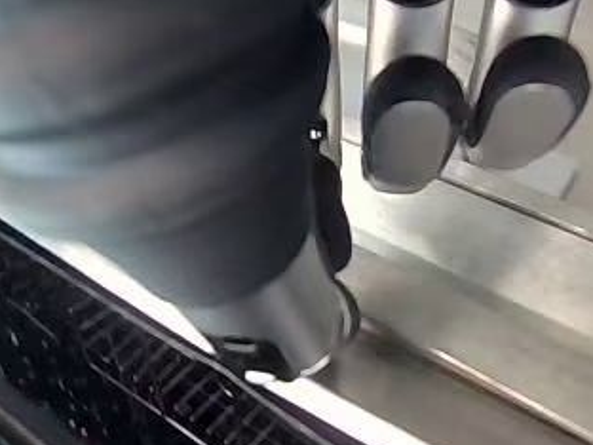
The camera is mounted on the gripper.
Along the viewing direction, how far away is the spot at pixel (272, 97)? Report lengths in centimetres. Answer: The spot at pixel (272, 97) sits about 6.1 centimetres away.
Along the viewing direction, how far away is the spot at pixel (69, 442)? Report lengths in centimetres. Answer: The spot at pixel (69, 442) sits about 26.2 centimetres away.
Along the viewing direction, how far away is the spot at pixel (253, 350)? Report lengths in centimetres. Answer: The spot at pixel (253, 350) sits about 8.7 centimetres away.
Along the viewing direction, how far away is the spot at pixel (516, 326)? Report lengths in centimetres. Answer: The spot at pixel (516, 326) sits about 12.0 centimetres away.
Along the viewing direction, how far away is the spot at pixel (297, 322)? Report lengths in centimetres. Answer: The spot at pixel (297, 322) sits about 8.4 centimetres away.
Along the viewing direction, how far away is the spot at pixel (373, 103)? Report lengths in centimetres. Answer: The spot at pixel (373, 103) sits about 11.4 centimetres away.
